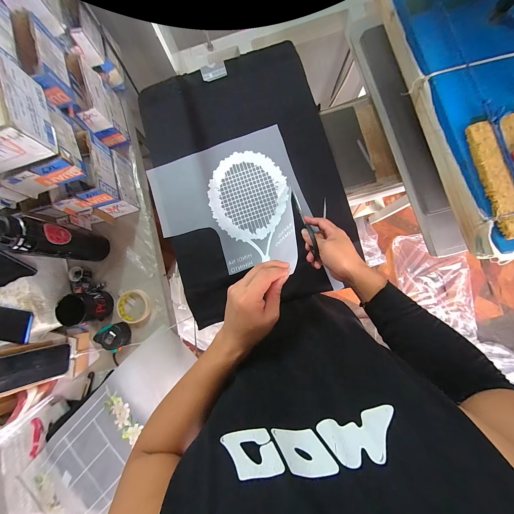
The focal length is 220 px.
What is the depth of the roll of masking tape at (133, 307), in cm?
62.5
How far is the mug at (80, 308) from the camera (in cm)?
58.4
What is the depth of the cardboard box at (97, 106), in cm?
60.5
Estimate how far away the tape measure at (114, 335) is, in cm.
60.9
